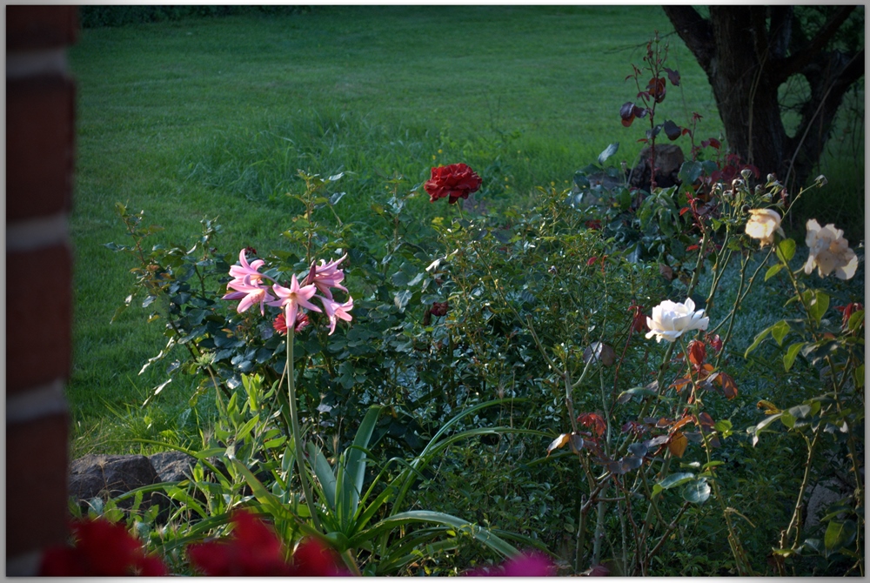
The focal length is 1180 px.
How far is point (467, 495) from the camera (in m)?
2.909
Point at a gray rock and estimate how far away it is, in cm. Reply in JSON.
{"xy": [109, 476], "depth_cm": 328.3}
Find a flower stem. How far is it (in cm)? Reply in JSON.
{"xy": [296, 427], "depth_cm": 258.6}
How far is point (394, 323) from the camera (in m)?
3.388
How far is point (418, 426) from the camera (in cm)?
331.8
